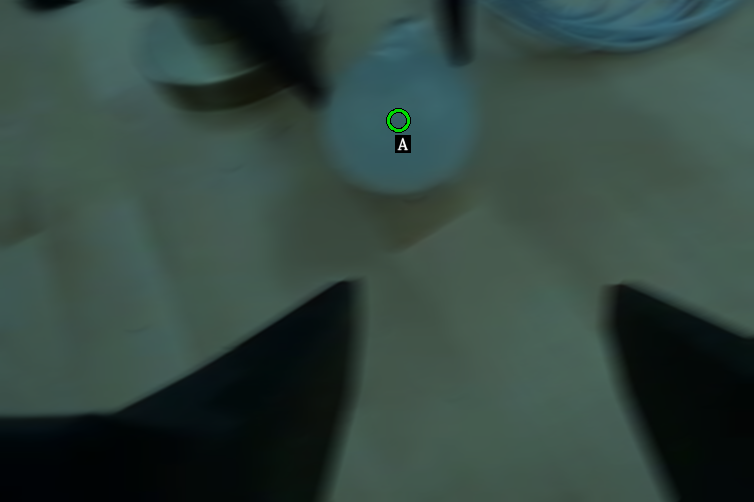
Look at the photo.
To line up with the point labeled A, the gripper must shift left.
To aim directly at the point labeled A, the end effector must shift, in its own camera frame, up.
